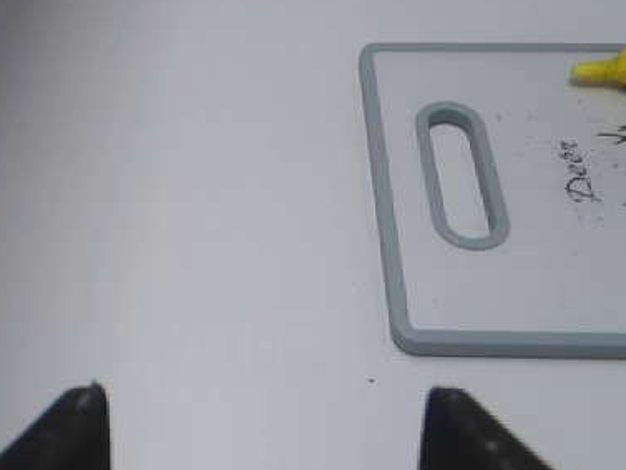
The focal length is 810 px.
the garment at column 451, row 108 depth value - not visible
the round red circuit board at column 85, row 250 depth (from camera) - can't see any round red circuit board
